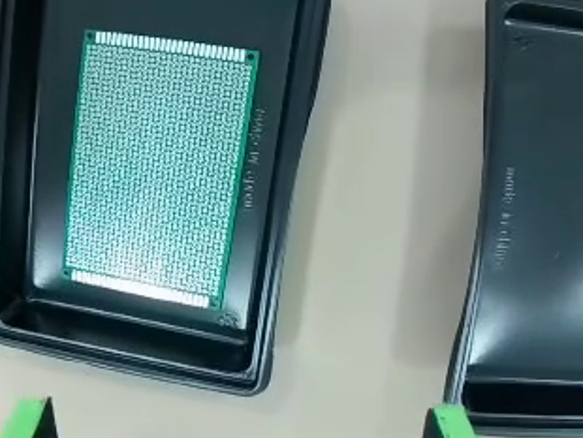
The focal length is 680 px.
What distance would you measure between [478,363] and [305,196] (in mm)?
114

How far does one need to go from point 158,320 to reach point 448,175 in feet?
0.49

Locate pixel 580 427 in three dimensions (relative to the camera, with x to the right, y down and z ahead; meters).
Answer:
(0.134, 0.094, 0.279)

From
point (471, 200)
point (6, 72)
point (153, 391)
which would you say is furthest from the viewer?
point (153, 391)

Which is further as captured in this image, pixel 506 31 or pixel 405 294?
pixel 405 294

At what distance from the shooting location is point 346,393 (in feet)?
1.04

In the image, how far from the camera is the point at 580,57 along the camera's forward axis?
0.899ft

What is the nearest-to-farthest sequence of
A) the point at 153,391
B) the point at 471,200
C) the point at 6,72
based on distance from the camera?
the point at 6,72 → the point at 471,200 → the point at 153,391

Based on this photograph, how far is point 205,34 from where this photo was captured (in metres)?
0.28

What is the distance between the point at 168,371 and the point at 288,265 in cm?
7.2

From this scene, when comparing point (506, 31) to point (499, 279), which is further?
point (499, 279)

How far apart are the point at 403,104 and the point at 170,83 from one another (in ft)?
0.34

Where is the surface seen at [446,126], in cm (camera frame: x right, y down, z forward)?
(6.8, -4.0, 28.6)

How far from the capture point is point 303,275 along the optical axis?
306 millimetres

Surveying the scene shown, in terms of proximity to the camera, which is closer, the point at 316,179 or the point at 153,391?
the point at 316,179

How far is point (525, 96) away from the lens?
0.28 meters

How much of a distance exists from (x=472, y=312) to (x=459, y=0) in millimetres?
131

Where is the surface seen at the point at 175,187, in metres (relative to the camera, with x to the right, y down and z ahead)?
(-0.052, -0.014, 0.300)

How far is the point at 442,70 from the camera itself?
0.920 feet

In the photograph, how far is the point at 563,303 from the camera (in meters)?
0.30

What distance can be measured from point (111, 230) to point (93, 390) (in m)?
0.09

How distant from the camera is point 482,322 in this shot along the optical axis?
303mm

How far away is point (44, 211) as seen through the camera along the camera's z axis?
307 mm
